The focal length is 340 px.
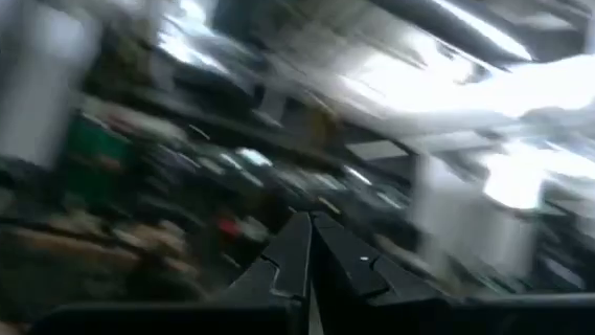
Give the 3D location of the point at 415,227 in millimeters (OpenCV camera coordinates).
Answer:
(1318, 674, 3852)

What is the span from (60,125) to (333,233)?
382.7 cm

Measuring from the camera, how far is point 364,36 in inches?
137.40

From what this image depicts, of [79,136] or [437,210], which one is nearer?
[79,136]

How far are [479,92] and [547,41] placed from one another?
0.669m

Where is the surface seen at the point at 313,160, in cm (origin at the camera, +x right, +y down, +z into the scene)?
(18.0, -7.8, 403.3)

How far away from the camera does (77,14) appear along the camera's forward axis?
3.189 metres

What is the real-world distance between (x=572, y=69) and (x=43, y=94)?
4794 millimetres

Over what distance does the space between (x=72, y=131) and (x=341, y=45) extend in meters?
2.890

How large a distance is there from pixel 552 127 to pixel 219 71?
140.72 inches

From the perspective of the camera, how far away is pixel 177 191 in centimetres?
375.2

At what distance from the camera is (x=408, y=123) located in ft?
12.490

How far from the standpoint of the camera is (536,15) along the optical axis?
2.934m

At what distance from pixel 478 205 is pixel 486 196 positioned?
134mm

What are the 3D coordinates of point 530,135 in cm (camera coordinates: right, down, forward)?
(247.7, -33.7, 369.7)

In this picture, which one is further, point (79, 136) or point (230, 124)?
point (230, 124)

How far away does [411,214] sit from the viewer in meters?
3.882

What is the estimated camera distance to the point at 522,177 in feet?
12.047

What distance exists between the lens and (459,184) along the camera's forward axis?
382.3 cm

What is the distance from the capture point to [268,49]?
384.7 centimetres
